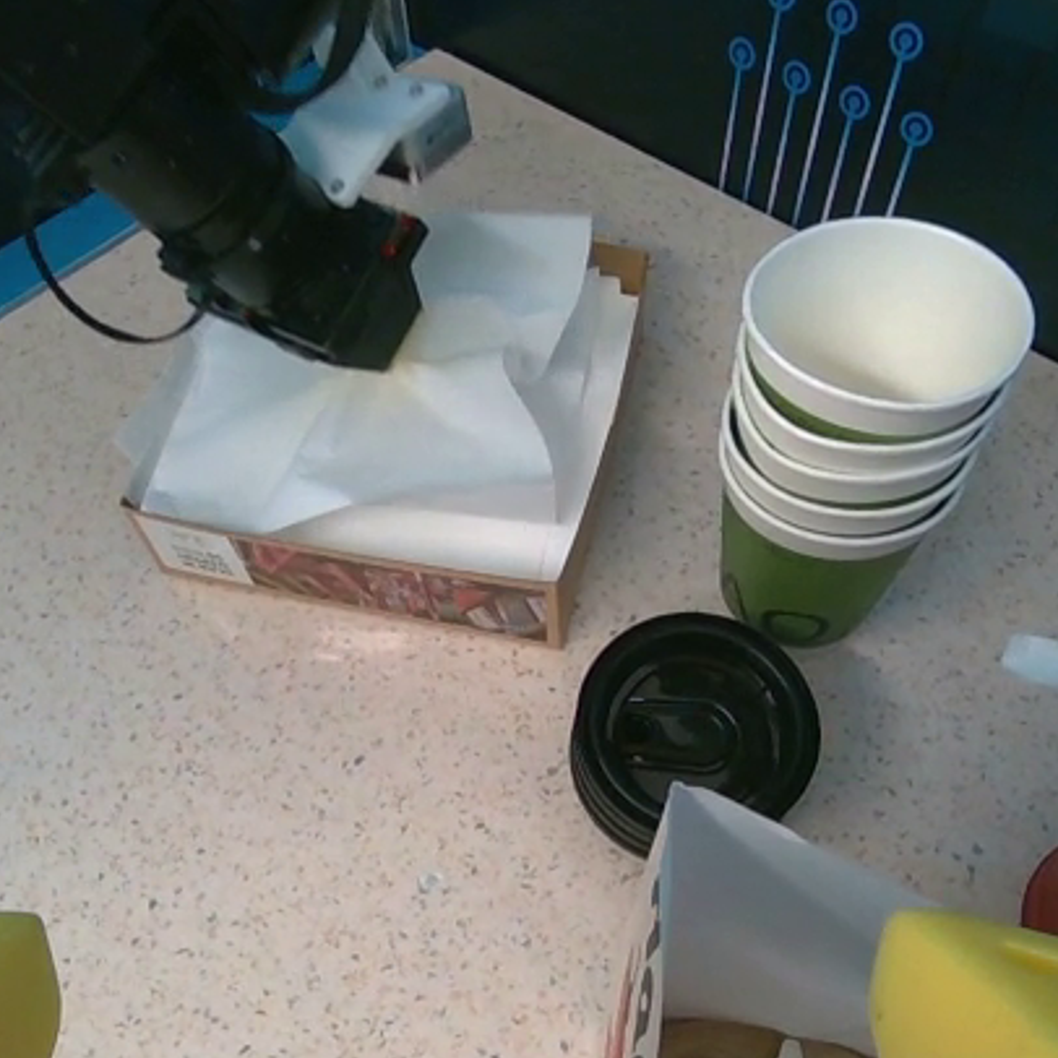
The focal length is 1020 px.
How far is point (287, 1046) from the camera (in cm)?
39.2
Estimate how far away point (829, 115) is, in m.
0.55
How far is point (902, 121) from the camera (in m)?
0.52
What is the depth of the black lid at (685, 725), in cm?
38.2
